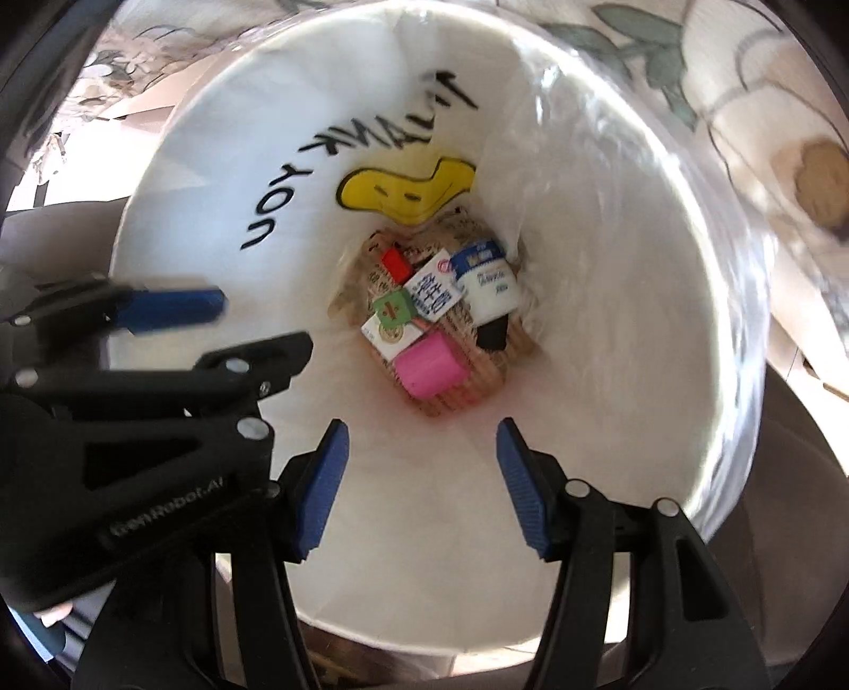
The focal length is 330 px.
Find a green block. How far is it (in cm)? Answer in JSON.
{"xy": [396, 310], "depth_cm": 31.7}
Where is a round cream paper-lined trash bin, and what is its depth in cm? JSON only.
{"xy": [423, 561], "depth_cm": 15.5}
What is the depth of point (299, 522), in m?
0.066
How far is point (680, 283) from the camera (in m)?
0.059
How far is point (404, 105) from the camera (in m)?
0.100
